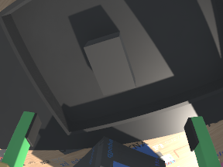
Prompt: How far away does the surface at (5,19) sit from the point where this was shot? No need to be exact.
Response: 0.17 m.

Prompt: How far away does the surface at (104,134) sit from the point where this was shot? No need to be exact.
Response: 0.26 m.

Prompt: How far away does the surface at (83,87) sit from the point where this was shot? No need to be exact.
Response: 0.22 m.

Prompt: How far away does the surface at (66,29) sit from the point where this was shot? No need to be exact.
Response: 0.18 m.

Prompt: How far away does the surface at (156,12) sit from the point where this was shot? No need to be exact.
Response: 0.16 m.

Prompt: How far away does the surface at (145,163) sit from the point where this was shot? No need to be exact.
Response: 0.26 m.

